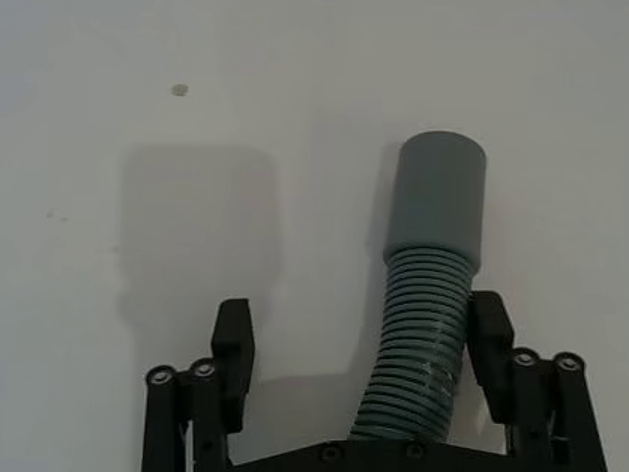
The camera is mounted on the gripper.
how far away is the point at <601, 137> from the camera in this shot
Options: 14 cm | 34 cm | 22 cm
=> 22 cm
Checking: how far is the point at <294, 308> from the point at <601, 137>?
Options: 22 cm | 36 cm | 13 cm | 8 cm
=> 13 cm
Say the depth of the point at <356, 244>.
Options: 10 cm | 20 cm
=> 20 cm
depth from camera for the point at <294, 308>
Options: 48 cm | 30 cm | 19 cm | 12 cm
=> 19 cm
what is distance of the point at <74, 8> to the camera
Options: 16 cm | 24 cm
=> 24 cm
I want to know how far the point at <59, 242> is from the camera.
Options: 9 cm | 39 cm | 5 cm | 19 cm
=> 19 cm
